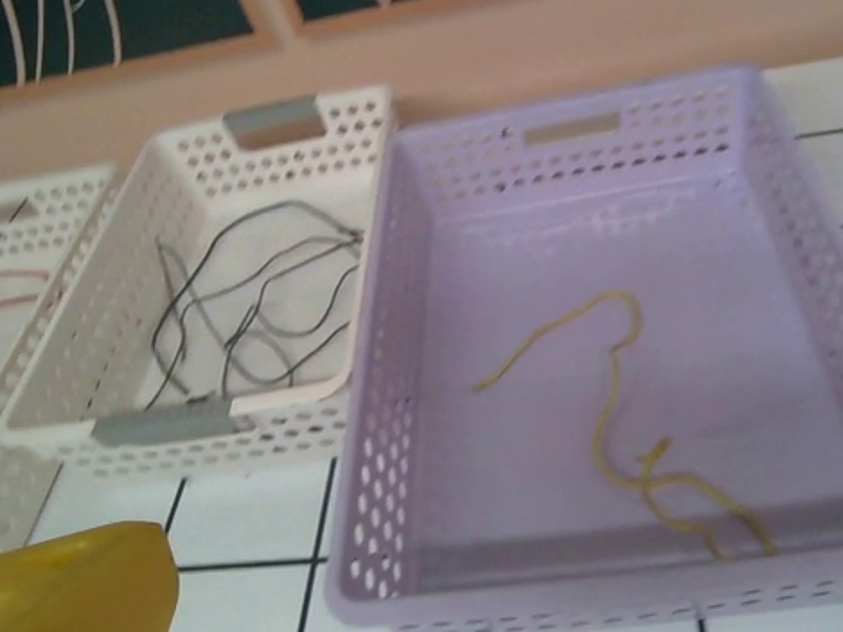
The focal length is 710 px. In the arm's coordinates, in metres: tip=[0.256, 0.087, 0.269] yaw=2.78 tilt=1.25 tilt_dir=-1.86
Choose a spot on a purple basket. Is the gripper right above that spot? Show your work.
Purple basket: pixel (381, 397)
Going straight down, the gripper lands: below the picture
Error right in the picture ≈ -0.113 m
Error up in the picture ≈ 0.183 m
Picture right, in the arm's axes = (cos(yaw), sin(yaw)) = (cos(2.78), sin(2.78)) = (-0.935, 0.354)
Picture up, in the arm's axes = (-sin(yaw), cos(yaw)) = (-0.354, -0.935)
Move = error right × picture right + error up × picture up = -0.113 × (-0.935, 0.354) + 0.183 × (-0.354, -0.935) = (0.041, -0.211) m
New position = tip + move = (0.256, 0.087) + (0.041, -0.211) = (0.297, -0.124) m
Distance to move = √(0.041² + (-0.211)²) = 0.215 m
Lined up (within 0.02 m)? 0.215 ≥ 0.02, so no
